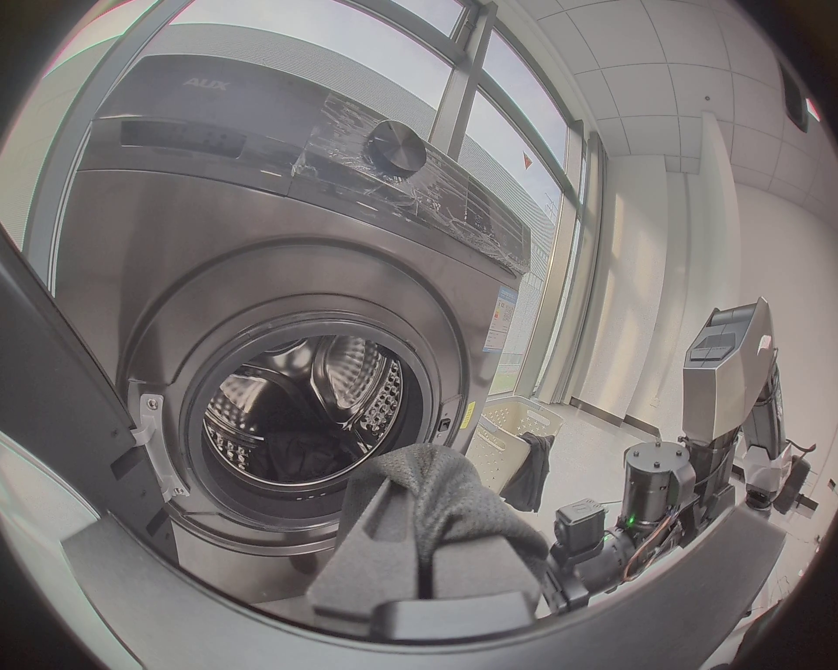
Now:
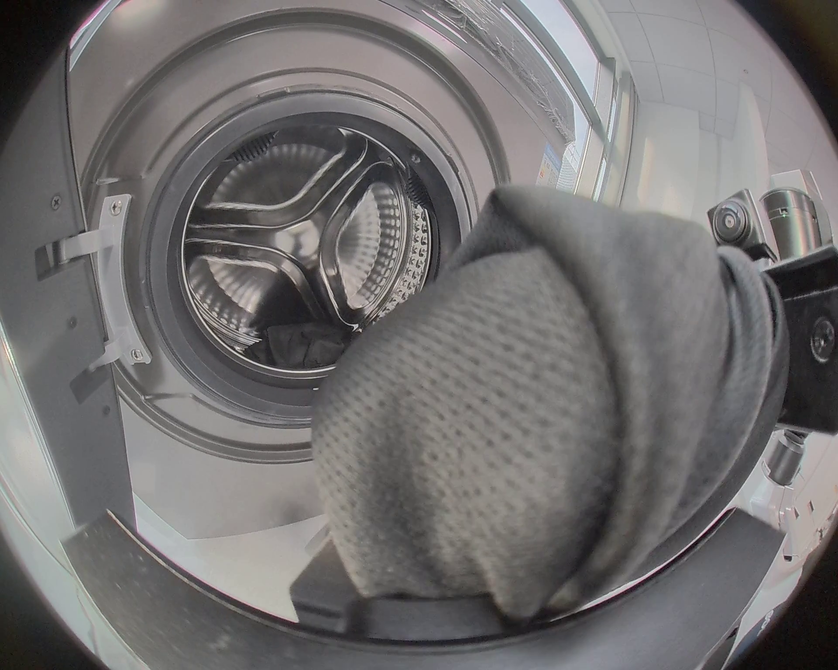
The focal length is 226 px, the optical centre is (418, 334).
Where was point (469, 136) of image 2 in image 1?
[424, 315]
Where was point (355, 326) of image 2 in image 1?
[344, 424]
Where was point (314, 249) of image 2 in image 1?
[306, 362]
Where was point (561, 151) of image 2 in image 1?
[517, 283]
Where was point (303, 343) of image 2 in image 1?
[299, 454]
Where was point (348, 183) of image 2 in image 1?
hidden
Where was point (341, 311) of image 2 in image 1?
[331, 412]
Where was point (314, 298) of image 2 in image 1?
[307, 405]
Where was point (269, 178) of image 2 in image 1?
hidden
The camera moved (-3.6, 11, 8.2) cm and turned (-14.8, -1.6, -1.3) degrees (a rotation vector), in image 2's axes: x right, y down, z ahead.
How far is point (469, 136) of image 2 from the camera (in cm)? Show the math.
Same point in image 1: (424, 315)
Lens distortion: too large to triangulate
Estimated depth ≈ 18.3 cm
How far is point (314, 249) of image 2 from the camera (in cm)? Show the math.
Same point in image 1: (306, 362)
Lens distortion: too large to triangulate
Estimated depth ≈ 41.2 cm
